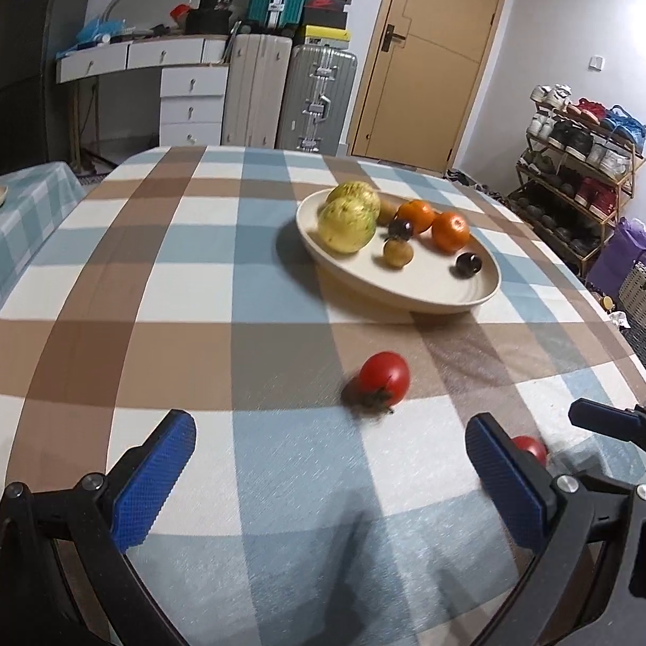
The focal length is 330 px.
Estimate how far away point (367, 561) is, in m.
0.115
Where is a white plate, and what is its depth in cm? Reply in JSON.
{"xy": [424, 284], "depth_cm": 27.7}
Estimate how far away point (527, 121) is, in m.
1.651
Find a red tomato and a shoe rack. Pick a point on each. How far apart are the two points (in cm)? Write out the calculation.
Red tomato: at (384, 375), depth: about 16.7 cm
Shoe rack: at (548, 236), depth: about 142.2 cm
Difference in the image plane: about 123.7 cm
Depth difference = 142.2 - 16.7 = 125.5 cm
Distance = sqrt(difference in the image plane^2 + depth difference^2) = sqrt(123.7^2 + 125.5^2) = 176.2 cm
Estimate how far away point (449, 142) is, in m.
2.296
